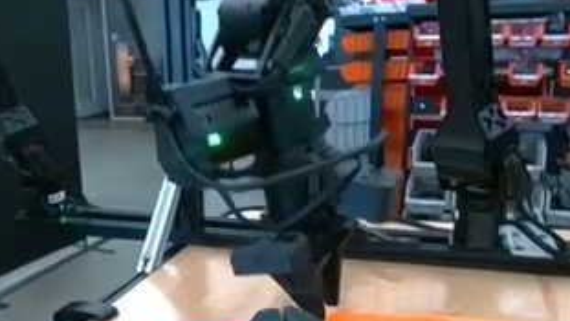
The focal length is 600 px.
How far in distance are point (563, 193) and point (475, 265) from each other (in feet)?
5.41

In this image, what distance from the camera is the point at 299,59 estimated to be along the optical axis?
44.2 centimetres

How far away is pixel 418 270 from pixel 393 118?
190.2 centimetres

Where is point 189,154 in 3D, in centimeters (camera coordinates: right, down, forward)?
(-6.8, -0.3, 41.9)

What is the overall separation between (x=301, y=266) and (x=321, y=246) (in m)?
0.04

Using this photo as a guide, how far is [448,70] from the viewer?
64.4cm

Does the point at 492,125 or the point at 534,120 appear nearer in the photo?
the point at 492,125

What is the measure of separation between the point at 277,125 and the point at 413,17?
6.945 ft

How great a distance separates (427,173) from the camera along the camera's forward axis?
7.761 feet

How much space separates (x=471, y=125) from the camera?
64.2cm

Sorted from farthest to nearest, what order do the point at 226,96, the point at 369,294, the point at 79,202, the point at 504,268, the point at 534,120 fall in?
the point at 534,120, the point at 79,202, the point at 504,268, the point at 369,294, the point at 226,96

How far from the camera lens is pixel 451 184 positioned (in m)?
0.69

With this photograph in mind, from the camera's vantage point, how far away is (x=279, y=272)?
428 millimetres

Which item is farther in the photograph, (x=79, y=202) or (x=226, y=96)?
(x=79, y=202)

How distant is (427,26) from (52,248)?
2034 mm

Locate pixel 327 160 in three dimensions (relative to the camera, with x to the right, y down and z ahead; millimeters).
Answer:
(31, 1, 465)

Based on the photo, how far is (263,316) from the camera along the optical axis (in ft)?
0.32

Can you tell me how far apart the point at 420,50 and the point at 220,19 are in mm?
2061

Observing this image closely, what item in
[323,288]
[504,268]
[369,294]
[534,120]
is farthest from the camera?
[534,120]

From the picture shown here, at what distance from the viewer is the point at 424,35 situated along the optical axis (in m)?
2.40

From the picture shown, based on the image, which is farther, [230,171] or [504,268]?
[504,268]

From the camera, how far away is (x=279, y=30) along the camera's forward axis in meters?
0.43

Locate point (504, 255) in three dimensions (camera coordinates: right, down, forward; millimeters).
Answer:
(238, 106, 668)
